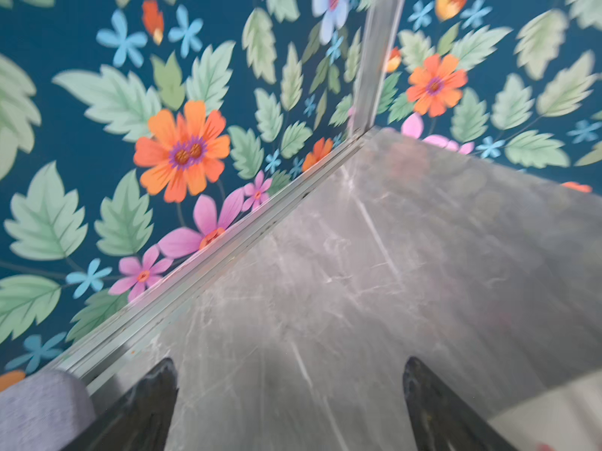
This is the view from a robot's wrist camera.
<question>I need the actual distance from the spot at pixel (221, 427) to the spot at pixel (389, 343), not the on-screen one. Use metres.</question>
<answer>It's about 0.130 metres.</answer>
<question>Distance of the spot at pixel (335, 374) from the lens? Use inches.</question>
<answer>Somewhere near 7.1 inches.</answer>
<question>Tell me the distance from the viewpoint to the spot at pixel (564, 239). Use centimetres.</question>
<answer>It's about 29.6 centimetres away.</answer>
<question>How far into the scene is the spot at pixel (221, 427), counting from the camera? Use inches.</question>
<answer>I'd say 6.1 inches.</answer>
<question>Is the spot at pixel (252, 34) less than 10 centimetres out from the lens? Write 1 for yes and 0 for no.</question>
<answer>0</answer>
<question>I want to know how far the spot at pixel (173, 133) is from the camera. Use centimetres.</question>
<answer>The spot at pixel (173, 133) sits about 23.1 centimetres away.</answer>
